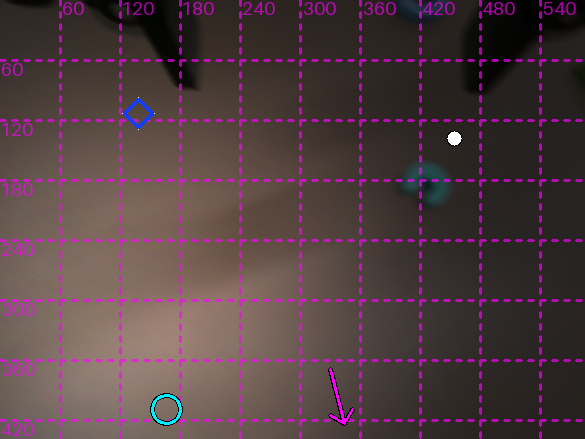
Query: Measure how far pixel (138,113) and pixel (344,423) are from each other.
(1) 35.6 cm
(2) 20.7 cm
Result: 2
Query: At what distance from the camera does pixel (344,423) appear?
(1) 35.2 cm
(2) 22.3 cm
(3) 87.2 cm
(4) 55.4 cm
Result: 2
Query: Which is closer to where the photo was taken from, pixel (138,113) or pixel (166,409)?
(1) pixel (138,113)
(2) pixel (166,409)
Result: 2
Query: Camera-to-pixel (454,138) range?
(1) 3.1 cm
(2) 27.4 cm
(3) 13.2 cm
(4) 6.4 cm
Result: 2
